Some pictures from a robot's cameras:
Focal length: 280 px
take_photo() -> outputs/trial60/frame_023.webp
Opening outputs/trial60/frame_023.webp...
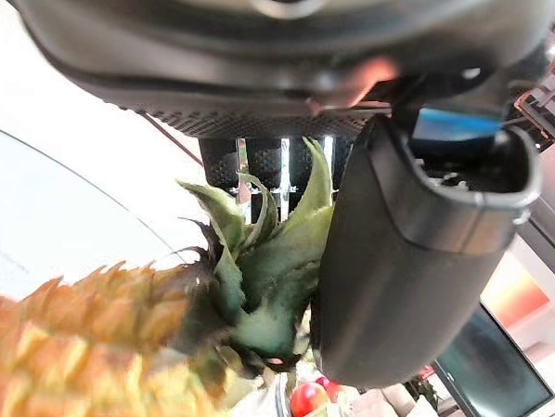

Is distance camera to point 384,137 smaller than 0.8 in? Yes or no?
No
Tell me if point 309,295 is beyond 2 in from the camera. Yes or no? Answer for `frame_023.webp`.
Yes
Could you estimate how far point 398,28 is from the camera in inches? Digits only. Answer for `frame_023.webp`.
1.7
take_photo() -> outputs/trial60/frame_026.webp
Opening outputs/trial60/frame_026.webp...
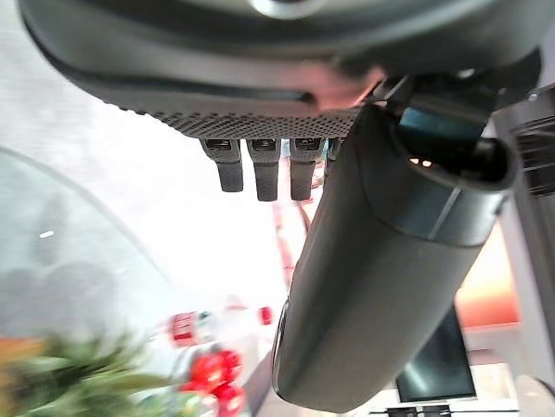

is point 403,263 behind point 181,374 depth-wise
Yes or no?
No
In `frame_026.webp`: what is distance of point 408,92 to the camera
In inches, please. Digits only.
2.0
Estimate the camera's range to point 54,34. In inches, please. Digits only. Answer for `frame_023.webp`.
1.8
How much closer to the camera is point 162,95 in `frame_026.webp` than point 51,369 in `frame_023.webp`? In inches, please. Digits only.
0.8
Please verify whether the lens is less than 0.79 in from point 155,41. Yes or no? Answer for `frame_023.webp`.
No
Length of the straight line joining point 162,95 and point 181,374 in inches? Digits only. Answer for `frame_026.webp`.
21.8
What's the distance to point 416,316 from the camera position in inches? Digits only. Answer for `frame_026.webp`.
2.5
